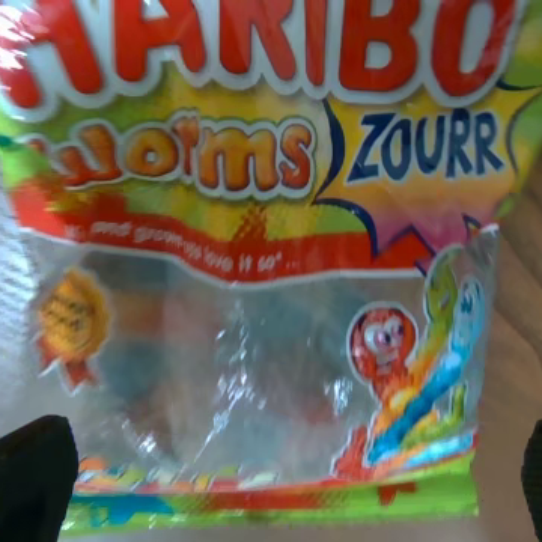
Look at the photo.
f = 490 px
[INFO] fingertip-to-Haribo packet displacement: left: 0.5 centimetres; up: 5.2 centimetres; forward: 2.4 centimetres
